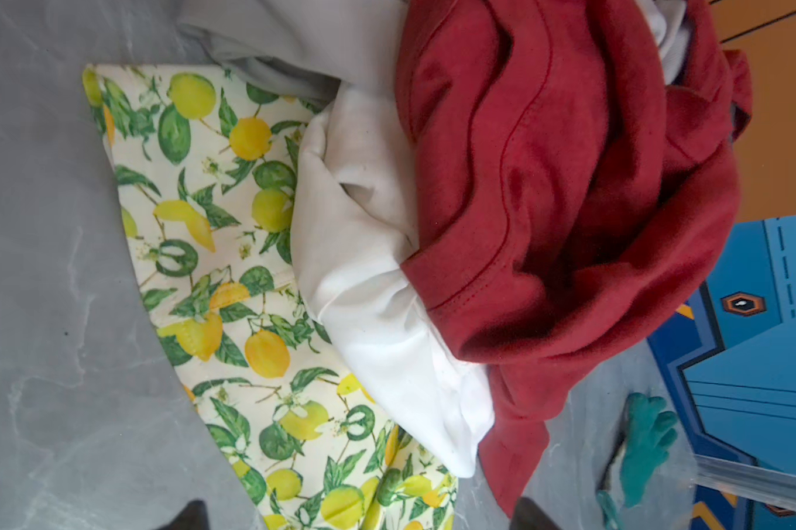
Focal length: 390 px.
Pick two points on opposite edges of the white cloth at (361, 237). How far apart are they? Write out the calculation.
Real size ≈ 17.6 cm
Opposite edges: (320, 114), (435, 455)
Size in the image = √((435 - 320)² + (455 - 114)²) = 360 px
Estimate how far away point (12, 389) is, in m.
0.156
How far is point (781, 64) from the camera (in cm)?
34.7
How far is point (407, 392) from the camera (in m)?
0.199
